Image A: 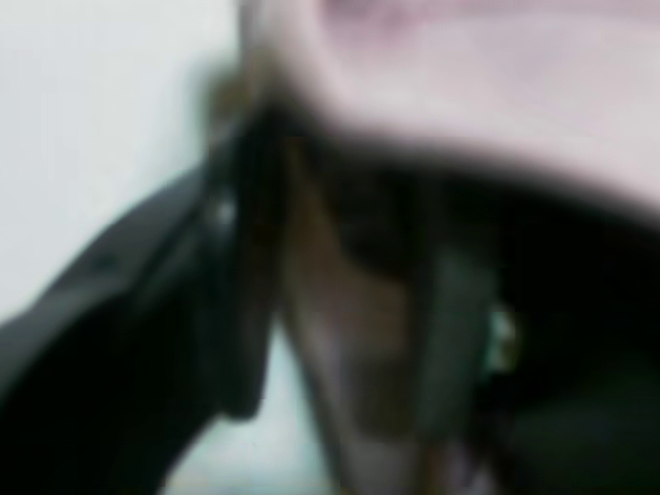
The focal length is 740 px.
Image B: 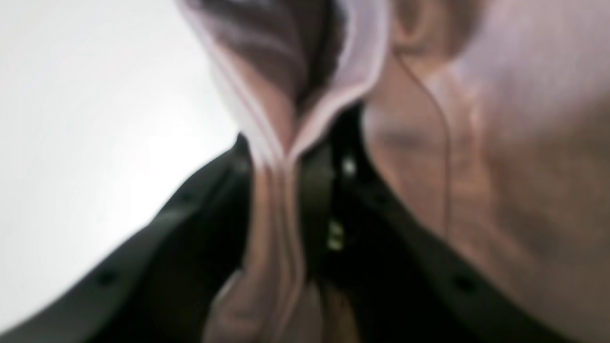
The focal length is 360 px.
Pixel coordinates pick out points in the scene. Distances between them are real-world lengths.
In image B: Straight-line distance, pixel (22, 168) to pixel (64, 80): five centimetres.
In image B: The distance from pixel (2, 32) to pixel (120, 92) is six centimetres.
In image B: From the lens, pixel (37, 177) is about sixteen centimetres away.
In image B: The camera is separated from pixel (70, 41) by fifteen centimetres.
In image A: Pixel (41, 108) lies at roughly eleven centimetres from the camera.
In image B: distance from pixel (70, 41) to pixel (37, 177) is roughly six centimetres
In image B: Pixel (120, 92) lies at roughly fifteen centimetres from the camera.
